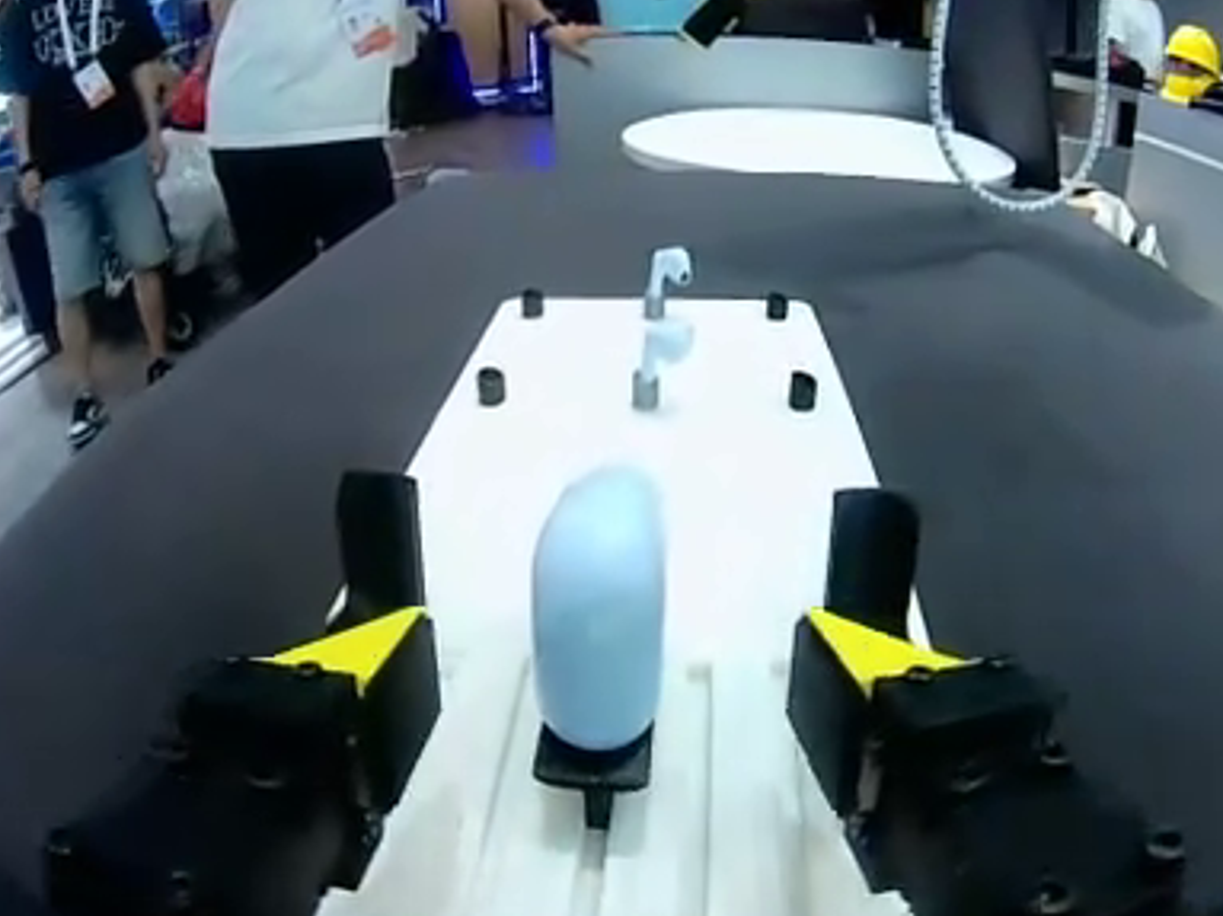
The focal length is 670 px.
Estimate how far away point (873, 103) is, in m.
1.255
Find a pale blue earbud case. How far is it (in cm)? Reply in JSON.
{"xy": [598, 601], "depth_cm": 10.0}
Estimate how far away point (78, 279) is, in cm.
143.2
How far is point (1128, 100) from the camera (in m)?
1.825
